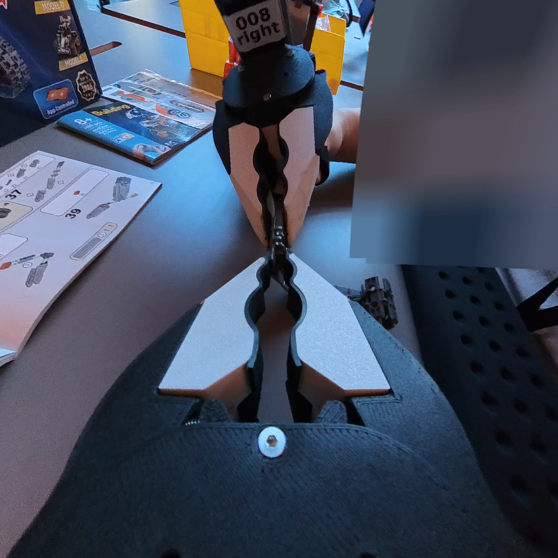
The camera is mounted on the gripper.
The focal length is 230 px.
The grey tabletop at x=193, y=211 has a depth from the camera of 9.2 in.
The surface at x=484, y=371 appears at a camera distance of 6.7 in.
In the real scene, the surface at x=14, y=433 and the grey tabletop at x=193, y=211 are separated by 7.6 in, point to point.
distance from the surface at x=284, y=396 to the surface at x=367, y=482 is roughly 4.6 in
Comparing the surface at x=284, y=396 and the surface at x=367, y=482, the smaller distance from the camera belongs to the surface at x=367, y=482.
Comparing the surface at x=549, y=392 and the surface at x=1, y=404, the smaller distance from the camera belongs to the surface at x=1, y=404.
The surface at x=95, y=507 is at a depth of 1.6 in.
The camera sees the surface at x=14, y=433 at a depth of 4.7 in.
